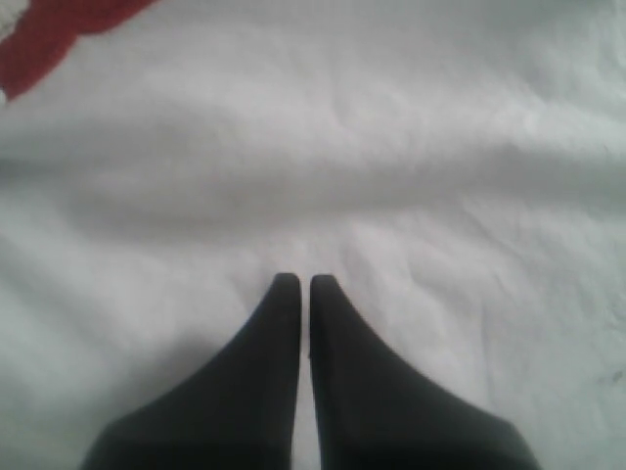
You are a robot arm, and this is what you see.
Report the point-to-point distance between the surface at x=190, y=79 and the surface at x=528, y=429. No need to be exact. 6 inches
So how far away from us is the surface at x=528, y=429 in this picture? No need to be exact. 6 inches
Give an estimate of the distance between the surface at x=356, y=179 and the surface at x=118, y=192. No need to be exact. 3 inches
